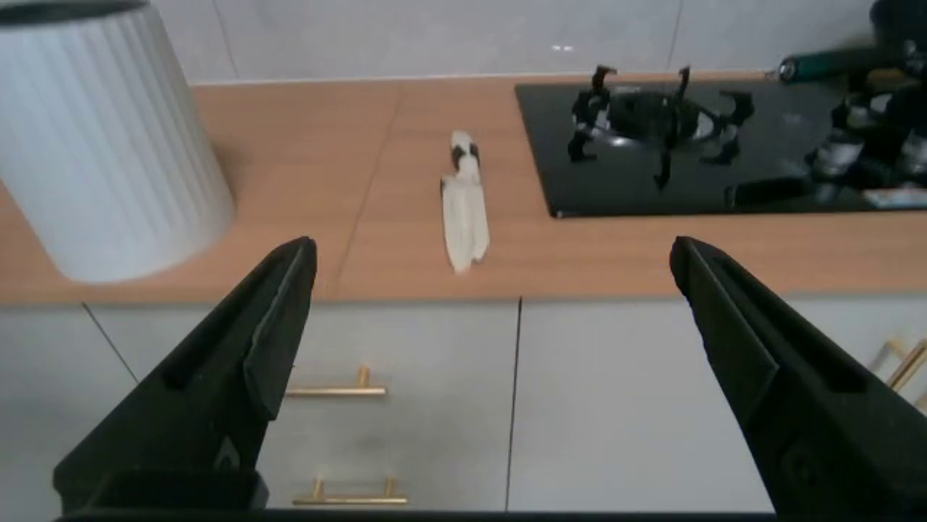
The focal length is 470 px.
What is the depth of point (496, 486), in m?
0.70
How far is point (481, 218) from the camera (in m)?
0.45
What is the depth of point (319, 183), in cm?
52.5
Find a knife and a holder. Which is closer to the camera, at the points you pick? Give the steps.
Knife: at (464, 215), depth ≈ 44.3 cm
Holder: at (106, 138), depth ≈ 34.4 cm
Depths: 34.4 < 44.3
Closer: holder
